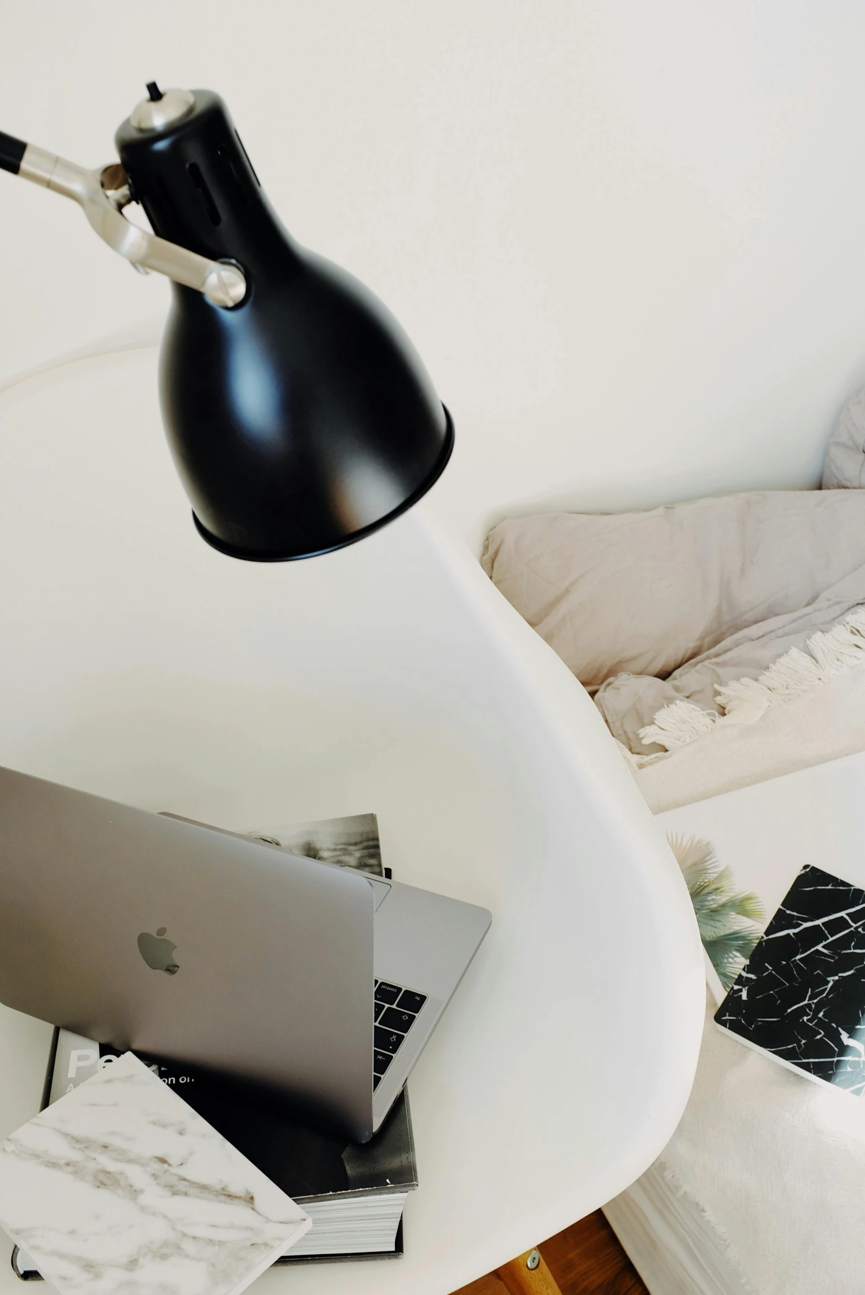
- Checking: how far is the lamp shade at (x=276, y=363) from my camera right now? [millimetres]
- 506 mm
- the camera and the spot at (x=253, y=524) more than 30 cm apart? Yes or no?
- yes
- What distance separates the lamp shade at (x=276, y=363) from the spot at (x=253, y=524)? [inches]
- 2.7 in
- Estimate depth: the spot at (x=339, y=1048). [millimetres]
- 668 mm
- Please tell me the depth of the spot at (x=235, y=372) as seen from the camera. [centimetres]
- 50.7 cm
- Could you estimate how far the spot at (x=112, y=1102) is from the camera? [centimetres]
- 70.8 cm
